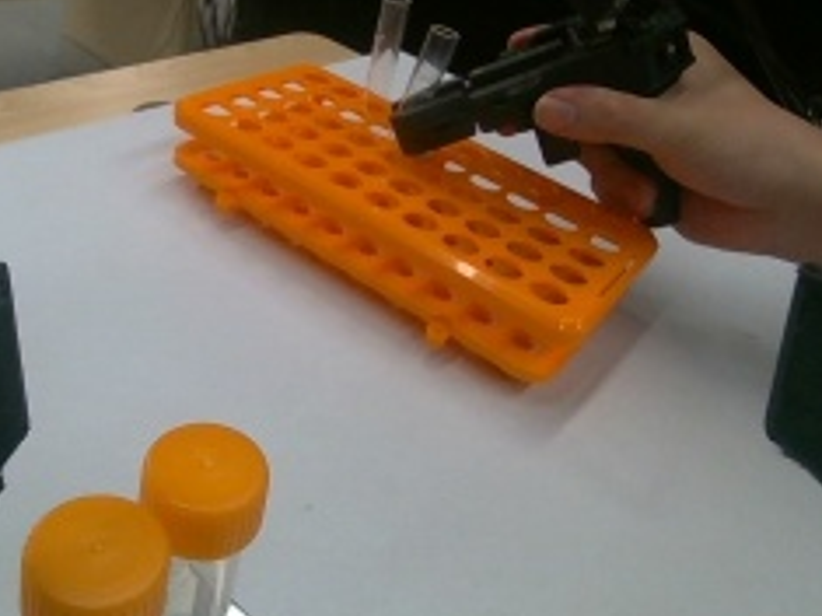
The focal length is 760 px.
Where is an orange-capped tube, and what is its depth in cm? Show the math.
Location: (96, 554)
Edge pixels: (22, 595), (166, 595)
Size in the image = 166 − 22 = 144 px
Physical size ≈ 1.9 cm
Depth = focal length × physical size / size in the image = 760 × 1.9 / 144 = 10.0 cm
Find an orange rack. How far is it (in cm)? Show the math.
Location: (456, 232)
Edge pixels: (180, 106), (603, 317)
Size in the image = √((603 − 180)² + (317 − 106)²) = 473 px
Physical size ≈ 24.0 cm
Depth = focal length × physical size / size in the image = 760 × 24.0 / 473 = 38.6 cm
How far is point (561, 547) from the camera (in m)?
0.28
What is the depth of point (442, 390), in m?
0.34
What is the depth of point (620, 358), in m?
0.38
